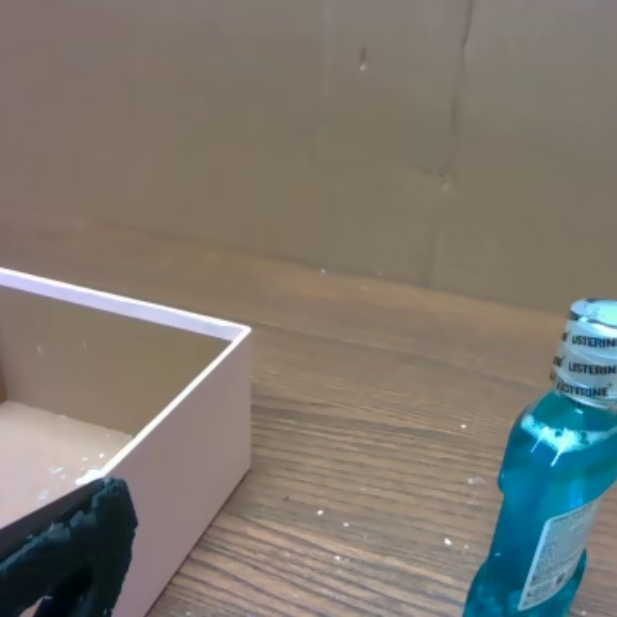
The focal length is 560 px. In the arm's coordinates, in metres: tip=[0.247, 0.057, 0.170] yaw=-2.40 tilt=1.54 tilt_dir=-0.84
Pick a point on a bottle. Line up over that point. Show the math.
Bottle: at (566, 480)
Spot straight below the gripper: below the picture
Offset right in the picture ≈ 0.074 m
Offset up in the picture ≈ 0.087 m
Picture right, in the arm's axes = (cos(yaw), sin(yaw)) = (cos(-2.40), sin(-2.40)) = (-0.737, -0.675)
Picture up, in the arm's axes = (-sin(yaw), cos(yaw)) = (0.675, -0.737)
Move = offset right * picture right + offset up * picture up = 0.074 * (-0.737, -0.675) + 0.087 * (0.675, -0.737) = (0.004, -0.114) m
Goal = tip + move = (0.247, 0.057) + (0.004, -0.114) = (0.251, -0.057) m
Distance to move = sqrt(0.004^2 + (-0.114)^2) = 0.114 m
Lined up before moving (within 0.02 m)? 0.114 >= 0.02, so no
